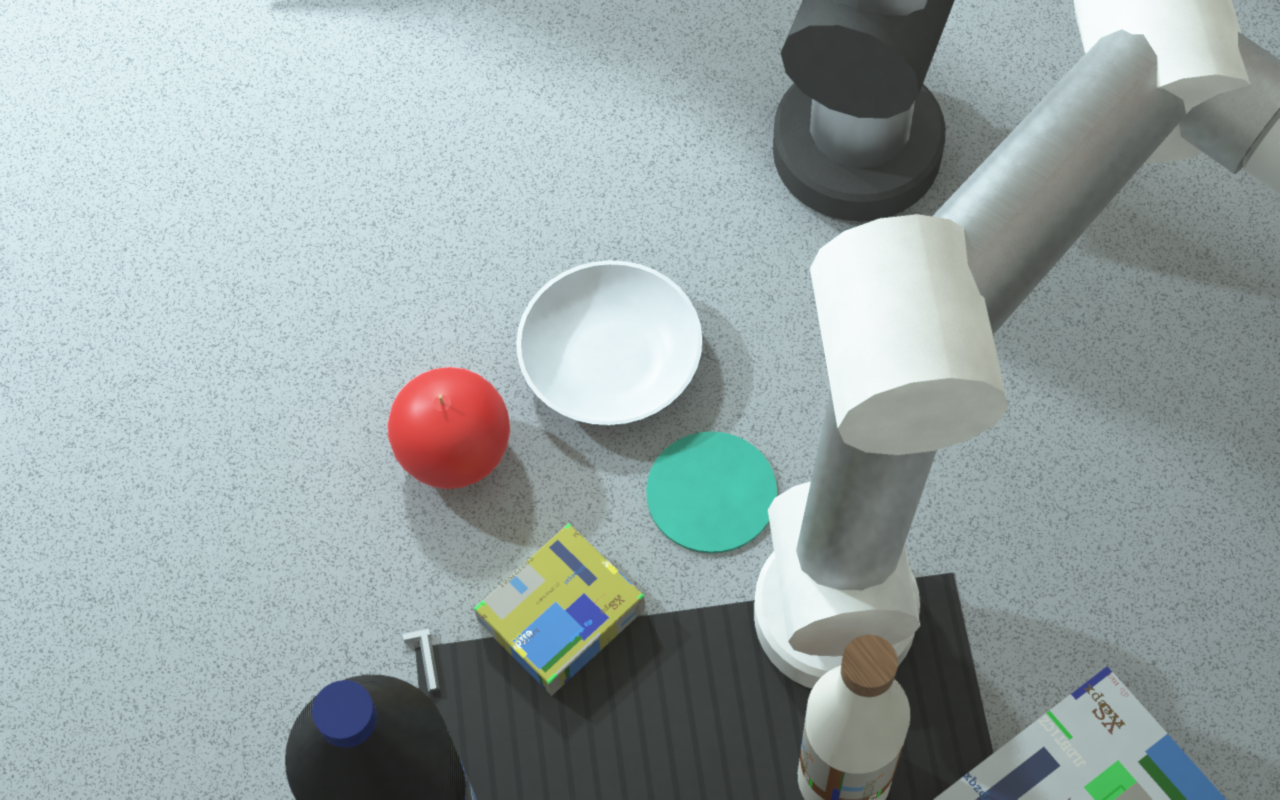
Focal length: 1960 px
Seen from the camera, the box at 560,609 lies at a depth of 1.3 m.
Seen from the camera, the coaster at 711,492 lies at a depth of 1.4 m.
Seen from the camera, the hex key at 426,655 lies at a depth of 1.3 m.
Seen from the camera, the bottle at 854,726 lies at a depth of 1.1 m.
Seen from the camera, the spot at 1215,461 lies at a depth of 1.4 m.
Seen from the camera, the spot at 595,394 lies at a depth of 1.4 m.
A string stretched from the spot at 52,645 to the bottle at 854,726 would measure 0.6 m.
